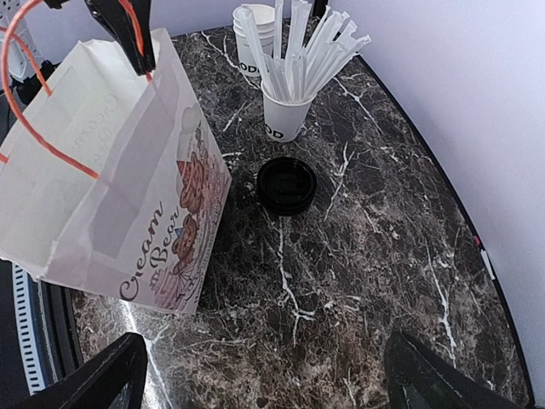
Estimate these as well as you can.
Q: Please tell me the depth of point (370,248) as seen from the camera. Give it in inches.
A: 17.3 inches
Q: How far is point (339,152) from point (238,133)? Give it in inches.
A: 7.4 inches
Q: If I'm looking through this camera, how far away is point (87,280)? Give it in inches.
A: 6.0 inches
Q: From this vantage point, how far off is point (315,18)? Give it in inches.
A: 28.7 inches
